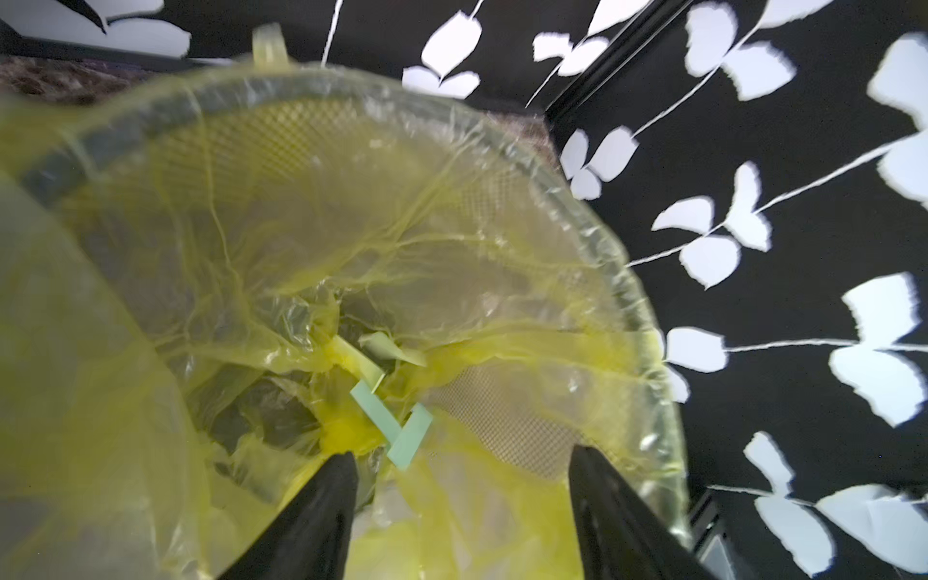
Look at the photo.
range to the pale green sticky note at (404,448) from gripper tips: 0.208 m
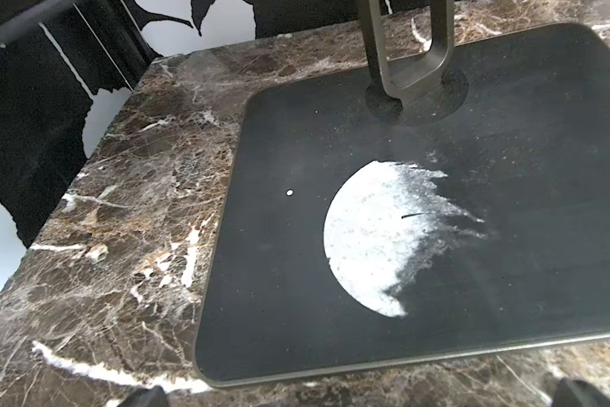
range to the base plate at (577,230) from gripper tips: 0.137 m
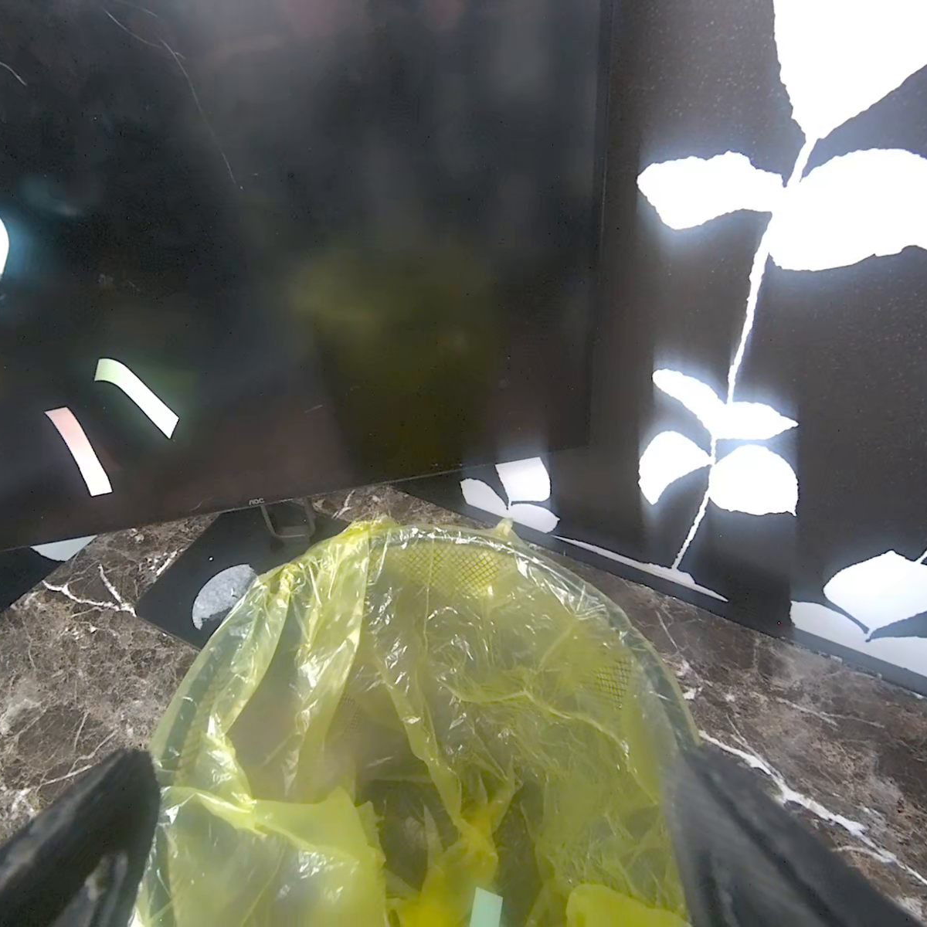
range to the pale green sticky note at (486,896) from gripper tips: 0.348 m
